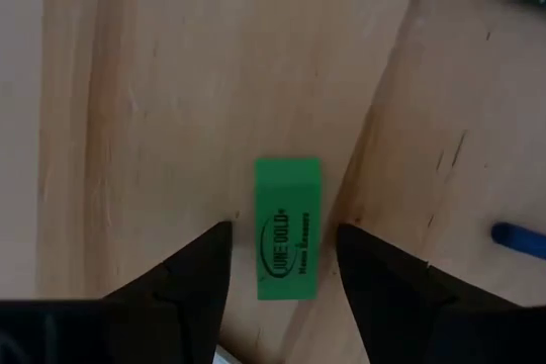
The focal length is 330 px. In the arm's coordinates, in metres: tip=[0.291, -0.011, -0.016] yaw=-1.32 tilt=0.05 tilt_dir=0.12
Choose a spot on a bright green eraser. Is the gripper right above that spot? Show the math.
Bright green eraser: pixel (287, 228)
Spot straight below the gripper: (290, 242)
Error right in the picture ≈ -0.001 m
Error up in the picture ≈ 0.008 m
Picture right, in the arm's axes = (cos(yaw), sin(yaw)) = (cos(-1.32), sin(-1.32)) = (0.248, -0.969)
Picture up, in the arm's axes = (-sin(yaw), cos(yaw)) = (0.969, 0.248)
Move = error right * picture right + error up * picture up = -0.001 * (0.248, -0.969) + 0.008 * (0.969, 0.248) = (0.008, 0.003) m
New position = tip + move = (0.291, -0.011) + (0.008, 0.003) = (0.299, -0.008) m
Distance to move = sqrt(0.008^2 + 0.003^2) = 0.009 m
Lined up (within 0.02 m)? 0.009 < 0.02, so yes
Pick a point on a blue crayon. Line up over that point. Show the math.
Blue crayon: pixel (536, 248)
Spot straight below the gripper: (290, 242)
Error right in the picture ≈ 0.082 m
Error up in the picture ≈ -0.002 m
Picture right, in the arm's axes = (cos(yaw), sin(yaw)) = (cos(-1.32), sin(-1.32)) = (0.248, -0.969)
Picture up, in the arm's axes = (-sin(yaw), cos(yaw)) = (0.969, 0.248)
Move = error right * picture right + error up * picture up = 0.082 * (0.248, -0.969) + (-0.002) * (0.969, 0.248) = (0.018, -0.080) m
New position = tip + move = (0.291, -0.011) + (0.018, -0.080) = (0.309, -0.091) m
Distance to move = sqrt(0.018^2 + (-0.080)^2) = 0.082 m
Lined up already (within 0.02 m)? 0.082 >= 0.02, so no
